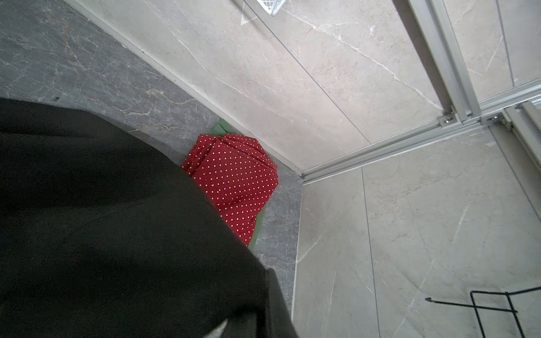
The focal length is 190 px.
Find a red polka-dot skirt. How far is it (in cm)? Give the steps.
Location: (228, 163)
Opposite edges: (204, 134), (262, 207)
Apparent size = sqrt((262 - 204)**2 + (207 - 134)**2) = 93 px
Real size ~ 19.8 cm
Distance = focal length * real size / apparent size = 190 * 19.8 / 93 = 40.5 cm
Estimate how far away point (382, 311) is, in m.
0.390
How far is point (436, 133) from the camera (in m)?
0.434
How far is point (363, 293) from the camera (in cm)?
43.0
